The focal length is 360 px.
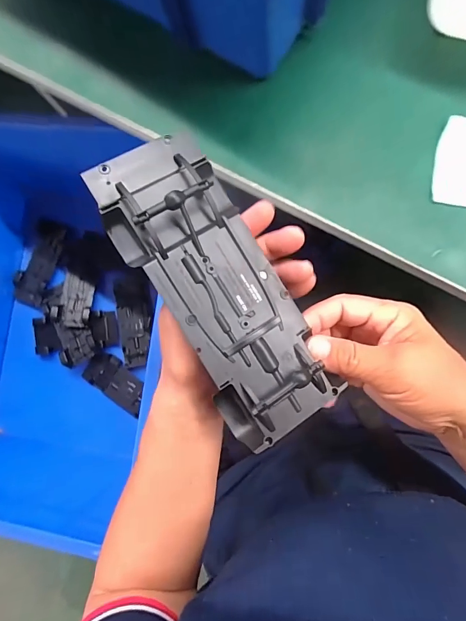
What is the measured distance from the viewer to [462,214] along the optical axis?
0.276 metres

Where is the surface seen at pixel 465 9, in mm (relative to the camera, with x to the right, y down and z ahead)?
(216, -280, 330)

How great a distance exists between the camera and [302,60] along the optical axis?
32.1 centimetres

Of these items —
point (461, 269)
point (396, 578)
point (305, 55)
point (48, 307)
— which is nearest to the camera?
point (396, 578)

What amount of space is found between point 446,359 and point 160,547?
0.234 m

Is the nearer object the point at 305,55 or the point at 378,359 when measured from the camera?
the point at 378,359

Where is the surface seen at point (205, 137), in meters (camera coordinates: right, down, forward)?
(-0.026, -0.161, 0.329)

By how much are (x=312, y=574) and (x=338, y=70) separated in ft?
1.255

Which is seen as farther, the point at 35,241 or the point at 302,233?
the point at 35,241

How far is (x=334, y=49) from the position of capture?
1.025 feet

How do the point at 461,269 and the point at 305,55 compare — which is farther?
the point at 305,55

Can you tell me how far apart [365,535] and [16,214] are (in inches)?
33.85

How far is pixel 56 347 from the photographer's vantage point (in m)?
0.784

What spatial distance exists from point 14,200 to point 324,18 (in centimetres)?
71.2

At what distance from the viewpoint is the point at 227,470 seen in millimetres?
402

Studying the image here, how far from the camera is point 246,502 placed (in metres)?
0.358

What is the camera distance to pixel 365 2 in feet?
0.982

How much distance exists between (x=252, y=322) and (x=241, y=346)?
1.6 centimetres

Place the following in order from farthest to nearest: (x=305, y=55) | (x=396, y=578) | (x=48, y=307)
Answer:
(x=48, y=307) → (x=305, y=55) → (x=396, y=578)

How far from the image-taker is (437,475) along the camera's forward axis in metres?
0.323

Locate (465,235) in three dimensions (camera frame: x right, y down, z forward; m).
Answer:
(0.181, -0.058, 0.276)

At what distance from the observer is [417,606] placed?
0.184m

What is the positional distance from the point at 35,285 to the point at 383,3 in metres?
0.794
